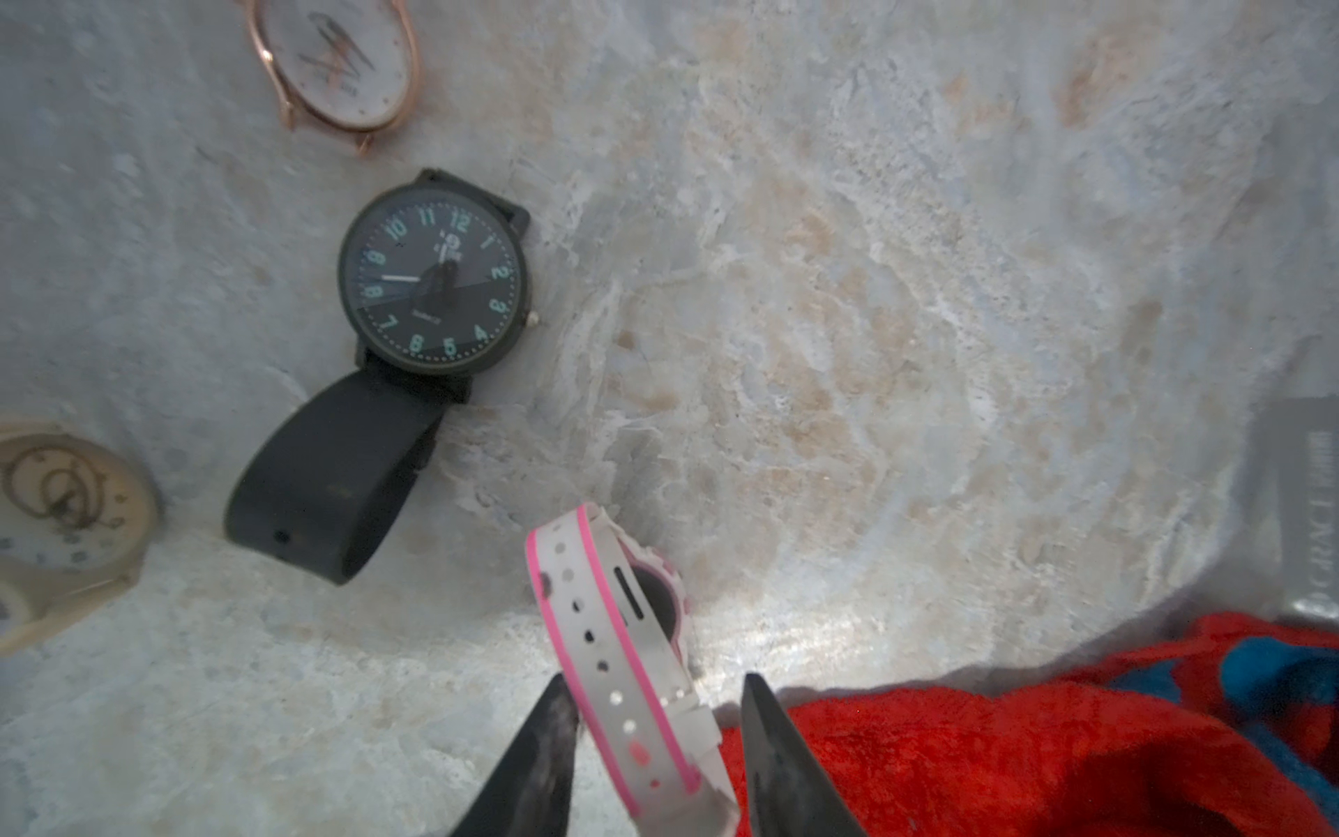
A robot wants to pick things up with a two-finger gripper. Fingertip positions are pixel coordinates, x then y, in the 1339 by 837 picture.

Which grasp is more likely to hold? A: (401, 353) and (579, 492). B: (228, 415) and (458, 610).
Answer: B

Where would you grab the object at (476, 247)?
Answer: [[307, 366], [470, 459]]

